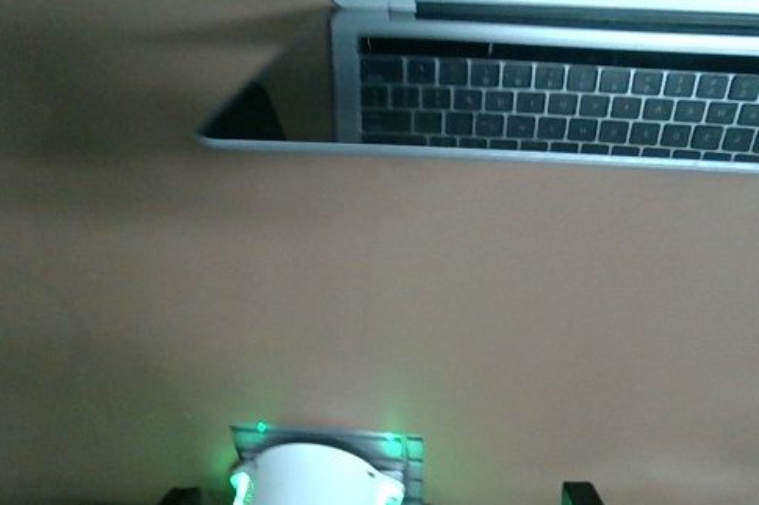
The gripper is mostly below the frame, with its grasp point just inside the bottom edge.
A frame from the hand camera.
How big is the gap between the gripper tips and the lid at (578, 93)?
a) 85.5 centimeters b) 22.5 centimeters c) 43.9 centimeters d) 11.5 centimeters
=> b
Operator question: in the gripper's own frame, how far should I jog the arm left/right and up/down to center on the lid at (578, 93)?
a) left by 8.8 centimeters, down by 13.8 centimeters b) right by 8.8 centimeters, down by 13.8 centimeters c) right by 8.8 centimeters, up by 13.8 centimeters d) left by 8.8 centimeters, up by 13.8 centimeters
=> c
